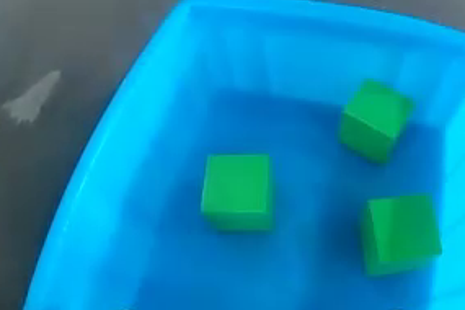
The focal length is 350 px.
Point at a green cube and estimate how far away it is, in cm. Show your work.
Position in the image: (239, 185)
Edge pixels: (203, 193), (271, 193)
Span in the image = 271 - 203 = 68 px
Real span ≈ 3.1 cm
Depth = focal length · real span / span in the image = 350 · 3.1 / 68 = 16.0 cm
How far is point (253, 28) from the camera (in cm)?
16.3
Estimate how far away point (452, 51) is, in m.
0.138
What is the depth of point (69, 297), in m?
0.124
